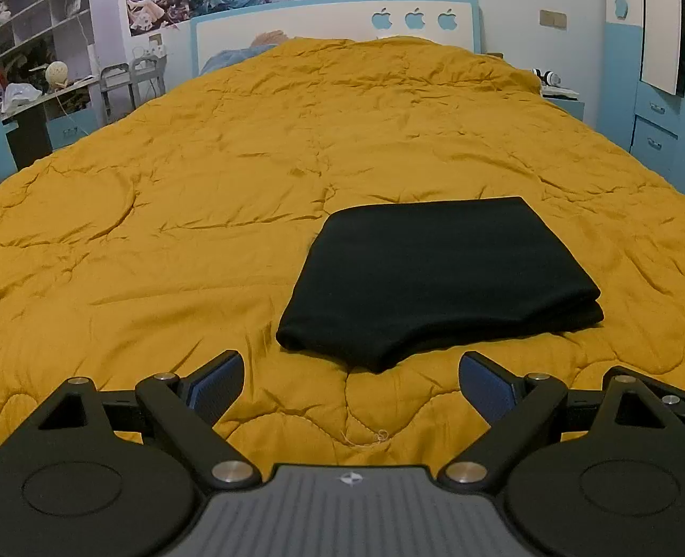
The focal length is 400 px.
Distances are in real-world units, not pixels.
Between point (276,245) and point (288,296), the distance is 0.13 metres.
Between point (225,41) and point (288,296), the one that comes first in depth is point (288,296).
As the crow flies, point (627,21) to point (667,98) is 0.52 metres.
